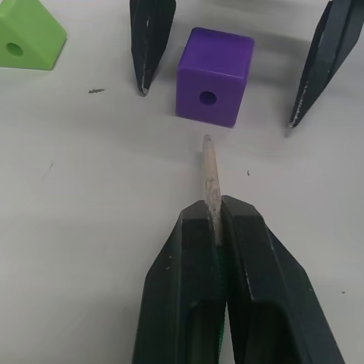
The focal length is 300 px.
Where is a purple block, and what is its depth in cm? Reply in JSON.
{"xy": [215, 73], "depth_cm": 11.3}
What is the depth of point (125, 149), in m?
0.123
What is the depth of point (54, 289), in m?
0.093
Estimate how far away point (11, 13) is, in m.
0.129
